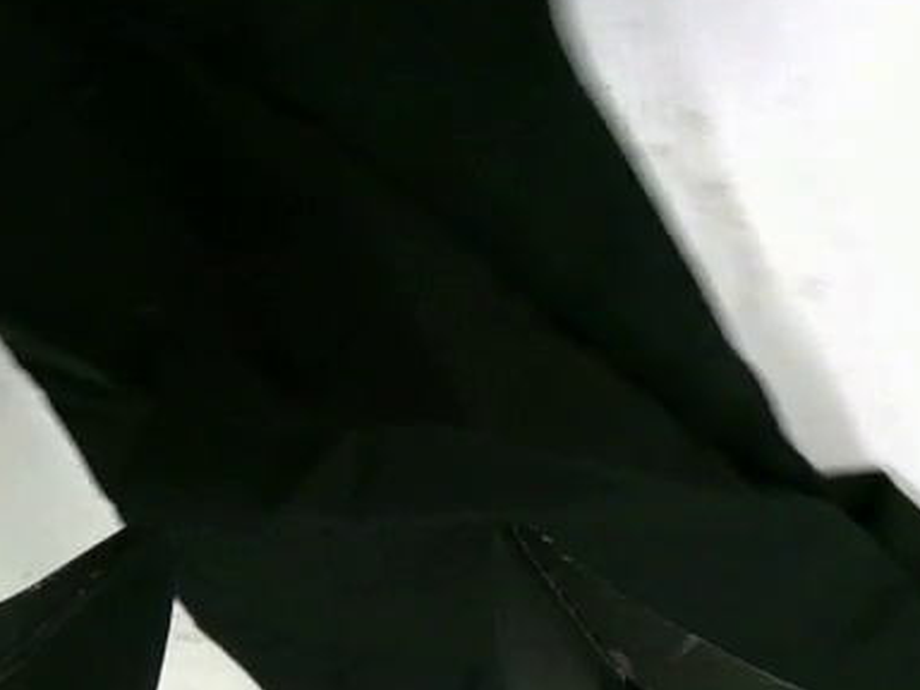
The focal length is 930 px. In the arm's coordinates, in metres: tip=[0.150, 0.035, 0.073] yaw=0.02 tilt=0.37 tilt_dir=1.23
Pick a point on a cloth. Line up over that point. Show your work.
Cloth: pixel (257, 149)
Going straight down, the gripper lands at: (304, 351)
Offset right in the image ≈ -0.007 m
Offset up in the image ≈ 0.042 m
Image right, in the arm's axes = (cos(yaw), sin(yaw)) = (cos(0.02), sin(0.02)) = (1.000, 0.020)
Image up, in the arm's axes = (-sin(yaw), cos(yaw)) = (-0.020, 1.000)
Move = offset right * image right + offset up * image up = -0.007 * (1.000, 0.020) + 0.042 * (-0.020, 1.000) = (-0.008, 0.042) m
New position = tip + move = (0.150, 0.035) + (-0.008, 0.042) = (0.142, 0.077) m
Distance to move = sqrt((-0.008)^2 + 0.042^2) = 0.043 m
Already lined up (within 0.02 m)? 0.043 >= 0.02, so no
